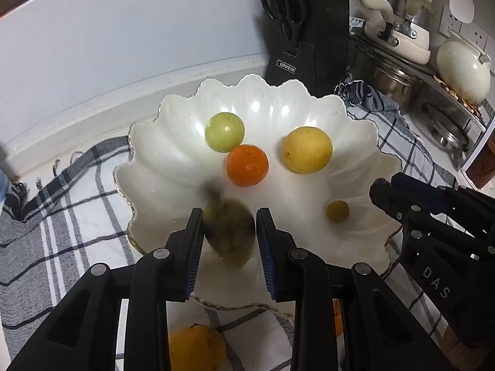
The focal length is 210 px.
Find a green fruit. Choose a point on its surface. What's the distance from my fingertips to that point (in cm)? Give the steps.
Where the fingertips would meet: pixel (229, 215), depth ≈ 13.1 cm
Green fruit: pixel (224, 131), depth ≈ 24.4 cm
Ahead = object depth - fingertip depth = 24.4 - 13.1 = 11.3 cm
Right of the fingertips ≈ -0.7 cm
Down from the fingertips ≈ -6.7 cm
Total distance = √(ahead² + right² + down²) = √(11.3² + (-0.7)² + (-6.7)²) = 13.2 cm
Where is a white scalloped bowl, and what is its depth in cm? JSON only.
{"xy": [170, 167], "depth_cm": 23.2}
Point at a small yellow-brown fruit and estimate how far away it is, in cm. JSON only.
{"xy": [337, 210], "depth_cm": 19.5}
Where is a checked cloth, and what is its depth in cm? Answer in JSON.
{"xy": [59, 202], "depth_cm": 21.3}
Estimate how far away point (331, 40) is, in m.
0.276
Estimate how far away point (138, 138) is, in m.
0.207
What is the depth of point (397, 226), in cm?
13.5
